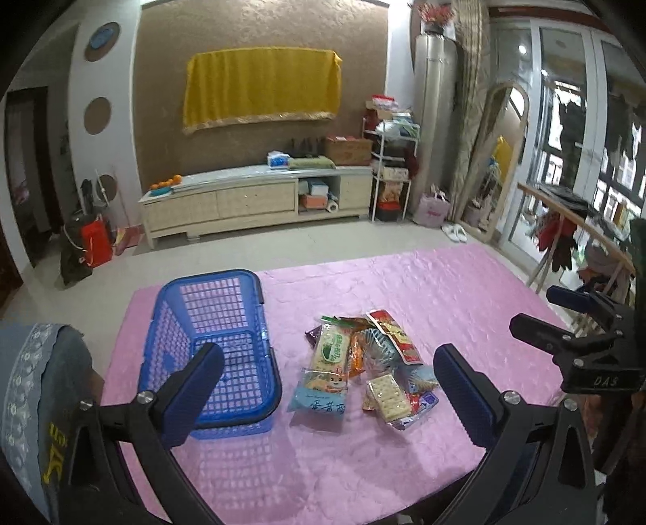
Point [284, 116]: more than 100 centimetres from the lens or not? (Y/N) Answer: Y.
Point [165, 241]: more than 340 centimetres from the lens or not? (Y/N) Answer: N.
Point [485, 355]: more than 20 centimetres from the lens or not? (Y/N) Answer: Y.
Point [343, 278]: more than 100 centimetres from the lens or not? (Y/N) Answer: N.
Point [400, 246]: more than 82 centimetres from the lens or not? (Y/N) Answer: Y.
